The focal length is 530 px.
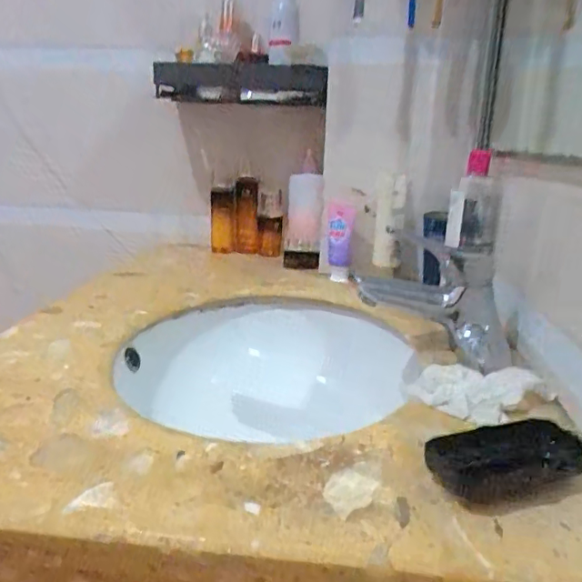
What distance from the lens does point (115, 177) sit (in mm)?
1053

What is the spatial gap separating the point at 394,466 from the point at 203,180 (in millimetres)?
742

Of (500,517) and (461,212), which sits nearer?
(500,517)

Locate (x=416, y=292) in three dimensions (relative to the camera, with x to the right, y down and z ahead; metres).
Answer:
(0.135, 0.001, 0.574)

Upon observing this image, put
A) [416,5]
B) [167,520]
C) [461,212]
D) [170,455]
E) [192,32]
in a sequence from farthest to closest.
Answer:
[192,32], [461,212], [416,5], [170,455], [167,520]

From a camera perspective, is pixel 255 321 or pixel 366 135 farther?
pixel 366 135

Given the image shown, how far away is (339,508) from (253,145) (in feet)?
2.400

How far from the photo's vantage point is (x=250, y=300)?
81.5 centimetres

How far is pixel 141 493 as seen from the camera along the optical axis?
0.346m

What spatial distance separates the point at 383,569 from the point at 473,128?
3.039ft

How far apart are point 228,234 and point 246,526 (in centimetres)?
76.5

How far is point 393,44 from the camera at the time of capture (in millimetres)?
760

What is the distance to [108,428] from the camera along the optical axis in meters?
0.424

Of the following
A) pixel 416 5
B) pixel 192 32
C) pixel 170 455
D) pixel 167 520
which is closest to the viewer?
pixel 167 520

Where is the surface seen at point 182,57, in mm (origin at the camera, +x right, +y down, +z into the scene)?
(-179, -384, 879)

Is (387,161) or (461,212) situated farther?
(387,161)

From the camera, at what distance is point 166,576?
32.2 cm

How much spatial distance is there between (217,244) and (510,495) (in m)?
0.786

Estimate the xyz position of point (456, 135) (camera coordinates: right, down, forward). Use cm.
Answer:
(33.3, -31.3, 107.4)

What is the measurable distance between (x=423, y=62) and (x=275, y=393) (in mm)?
539

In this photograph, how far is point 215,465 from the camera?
37.6 centimetres

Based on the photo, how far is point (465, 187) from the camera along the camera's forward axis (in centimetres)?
71.2

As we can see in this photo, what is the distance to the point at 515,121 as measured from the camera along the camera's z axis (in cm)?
101.2
